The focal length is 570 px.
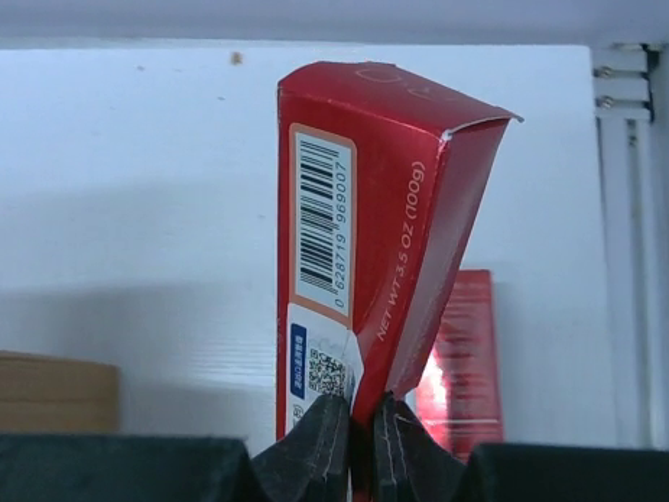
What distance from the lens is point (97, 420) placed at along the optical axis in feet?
1.307

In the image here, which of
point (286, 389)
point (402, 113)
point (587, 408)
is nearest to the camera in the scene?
point (402, 113)

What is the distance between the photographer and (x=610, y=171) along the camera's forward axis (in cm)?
41.6

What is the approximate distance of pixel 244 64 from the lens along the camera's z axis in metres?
0.442

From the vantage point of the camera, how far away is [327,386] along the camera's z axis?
12.9 centimetres

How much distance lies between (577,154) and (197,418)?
346 millimetres

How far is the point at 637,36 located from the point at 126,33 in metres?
0.401

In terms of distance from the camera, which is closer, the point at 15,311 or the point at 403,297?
the point at 403,297

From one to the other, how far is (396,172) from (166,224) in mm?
372

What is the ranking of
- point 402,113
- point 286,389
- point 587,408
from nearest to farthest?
point 402,113 < point 286,389 < point 587,408

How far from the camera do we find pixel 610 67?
1.375 ft

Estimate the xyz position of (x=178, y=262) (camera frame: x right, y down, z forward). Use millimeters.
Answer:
(-119, 9, 442)

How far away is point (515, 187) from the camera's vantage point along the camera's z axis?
1.375 feet

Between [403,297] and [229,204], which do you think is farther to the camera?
[229,204]

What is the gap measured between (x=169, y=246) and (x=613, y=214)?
336 millimetres

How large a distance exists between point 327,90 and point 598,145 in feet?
1.231

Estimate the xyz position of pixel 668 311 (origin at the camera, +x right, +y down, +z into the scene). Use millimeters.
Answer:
(252, 46, 420)

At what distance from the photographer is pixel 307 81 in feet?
0.356

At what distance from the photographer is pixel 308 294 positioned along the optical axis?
125mm

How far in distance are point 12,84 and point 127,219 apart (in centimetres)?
14.6

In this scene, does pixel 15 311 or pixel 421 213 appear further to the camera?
pixel 15 311

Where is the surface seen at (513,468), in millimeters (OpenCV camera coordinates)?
(11, 13, 36)

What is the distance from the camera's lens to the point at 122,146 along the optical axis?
1.473 ft
